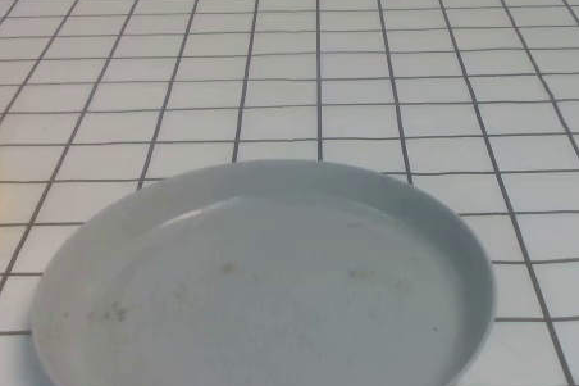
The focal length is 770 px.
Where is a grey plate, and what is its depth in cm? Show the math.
Position in the image: (263, 316)
Edge pixels: (32, 316), (492, 316)
Apparent size = 492 − 32 = 460 px
True size ≈ 18.6 cm
Distance = focal length × true size / apparent size = 770 × 18.6 / 460 = 31.1 cm
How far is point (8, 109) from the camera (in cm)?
48.9
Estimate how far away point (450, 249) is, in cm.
36.3
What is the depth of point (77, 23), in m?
0.592
